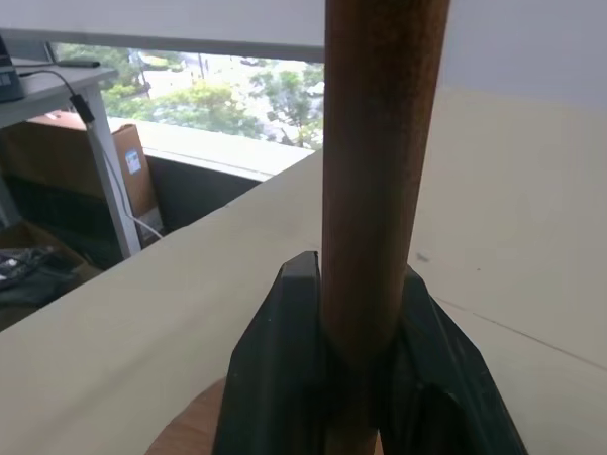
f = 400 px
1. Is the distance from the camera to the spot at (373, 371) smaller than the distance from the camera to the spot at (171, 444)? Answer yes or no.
yes
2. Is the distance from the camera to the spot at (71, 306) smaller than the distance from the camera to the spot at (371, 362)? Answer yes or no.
no
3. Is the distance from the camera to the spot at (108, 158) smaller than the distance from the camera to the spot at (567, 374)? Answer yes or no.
no
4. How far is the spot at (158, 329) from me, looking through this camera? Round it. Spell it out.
twenty-one centimetres
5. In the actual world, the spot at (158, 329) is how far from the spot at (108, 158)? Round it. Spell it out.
eighty-nine centimetres
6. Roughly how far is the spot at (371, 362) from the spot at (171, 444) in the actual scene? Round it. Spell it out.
eleven centimetres
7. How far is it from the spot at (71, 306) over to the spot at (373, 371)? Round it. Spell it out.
twenty-two centimetres
